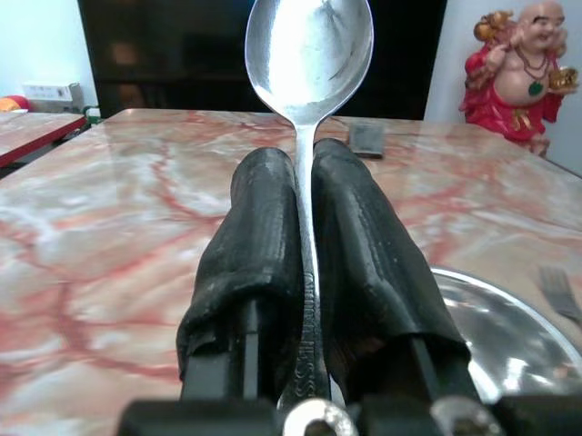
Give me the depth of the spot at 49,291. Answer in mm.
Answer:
The camera is 305 millimeters from the spot at 49,291.
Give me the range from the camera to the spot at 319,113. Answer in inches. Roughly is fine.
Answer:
4 inches.
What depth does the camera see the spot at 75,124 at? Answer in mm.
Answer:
That's 853 millimeters.
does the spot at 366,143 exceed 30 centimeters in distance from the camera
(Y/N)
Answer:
Y
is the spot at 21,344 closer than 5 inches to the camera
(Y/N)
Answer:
N
